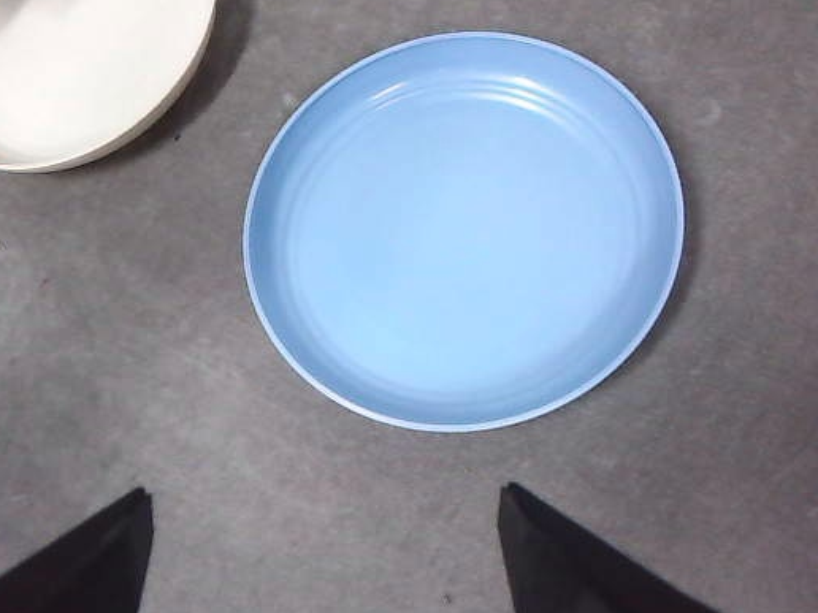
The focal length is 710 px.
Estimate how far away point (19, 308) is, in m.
0.399
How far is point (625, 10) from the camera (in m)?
0.372
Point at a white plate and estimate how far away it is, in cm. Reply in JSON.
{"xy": [81, 48], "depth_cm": 43.6}
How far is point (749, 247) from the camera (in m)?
0.324
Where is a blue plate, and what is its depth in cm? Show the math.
Location: (462, 246)
Edges: (244, 231), (682, 231)
Size in pixels = 682 − 244 = 438 px
Physical size ≈ 19.9 cm
Distance = focal length × physical size / size in pixels = 710 × 19.9 / 438 = 32.3 cm
